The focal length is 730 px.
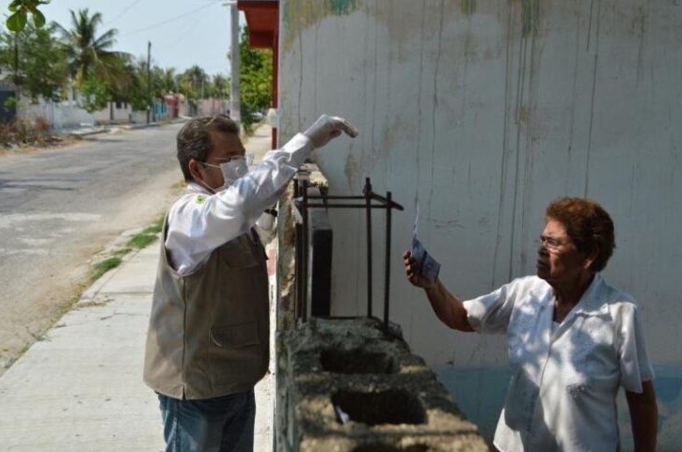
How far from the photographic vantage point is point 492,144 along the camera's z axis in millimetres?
3469

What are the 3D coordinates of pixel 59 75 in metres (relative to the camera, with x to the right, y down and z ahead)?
(-13.26, -7.10, 34.29)

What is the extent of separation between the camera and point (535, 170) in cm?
350

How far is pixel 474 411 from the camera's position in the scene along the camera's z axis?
3.78 meters

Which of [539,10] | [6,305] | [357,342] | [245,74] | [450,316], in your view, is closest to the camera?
[357,342]

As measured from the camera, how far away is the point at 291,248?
3.12 m

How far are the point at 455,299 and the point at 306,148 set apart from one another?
30.6 inches

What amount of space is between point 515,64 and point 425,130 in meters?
0.52

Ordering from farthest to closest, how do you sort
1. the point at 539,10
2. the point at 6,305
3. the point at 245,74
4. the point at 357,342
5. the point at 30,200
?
the point at 245,74 > the point at 30,200 > the point at 6,305 > the point at 539,10 > the point at 357,342

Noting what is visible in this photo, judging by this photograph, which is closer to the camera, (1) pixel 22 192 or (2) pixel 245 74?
(1) pixel 22 192

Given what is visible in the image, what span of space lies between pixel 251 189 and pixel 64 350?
4294 mm

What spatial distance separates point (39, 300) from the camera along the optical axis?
7.50m

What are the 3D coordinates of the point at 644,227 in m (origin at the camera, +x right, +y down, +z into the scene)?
(1.49, 0.01, 3.55)

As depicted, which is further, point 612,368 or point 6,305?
point 6,305

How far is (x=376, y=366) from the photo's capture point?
2.08 metres

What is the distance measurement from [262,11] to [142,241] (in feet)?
12.8

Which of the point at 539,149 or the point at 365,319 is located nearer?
the point at 365,319

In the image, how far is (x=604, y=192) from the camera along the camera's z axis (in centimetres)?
352

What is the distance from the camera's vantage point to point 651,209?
3.54 meters

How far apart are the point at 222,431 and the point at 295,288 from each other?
2.15 feet

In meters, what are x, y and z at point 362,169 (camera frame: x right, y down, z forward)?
(0.10, -0.27, 3.47)

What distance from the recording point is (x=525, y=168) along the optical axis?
138 inches

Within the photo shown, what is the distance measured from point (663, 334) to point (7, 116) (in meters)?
31.4
